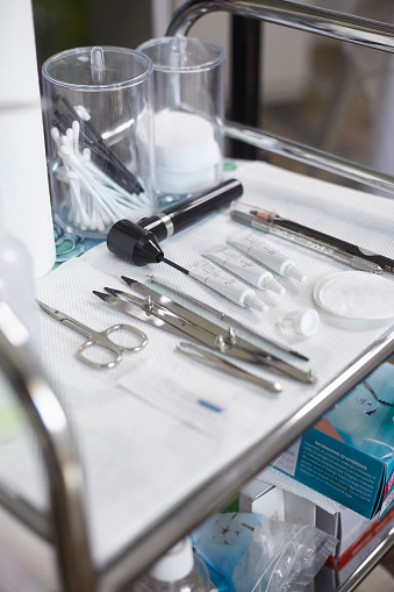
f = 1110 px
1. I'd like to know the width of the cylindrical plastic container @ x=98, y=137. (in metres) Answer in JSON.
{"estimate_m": 0.076}
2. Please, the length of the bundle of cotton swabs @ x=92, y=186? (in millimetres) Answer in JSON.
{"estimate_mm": 82}
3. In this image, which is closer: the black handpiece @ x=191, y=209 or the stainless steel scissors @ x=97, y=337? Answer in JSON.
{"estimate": "stainless steel scissors"}
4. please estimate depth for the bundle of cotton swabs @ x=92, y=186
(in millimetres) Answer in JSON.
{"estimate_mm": 800}
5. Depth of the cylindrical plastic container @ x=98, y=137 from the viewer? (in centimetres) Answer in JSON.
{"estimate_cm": 80.0}
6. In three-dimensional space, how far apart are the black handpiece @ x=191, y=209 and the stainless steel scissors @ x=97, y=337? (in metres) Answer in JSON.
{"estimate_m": 0.154}
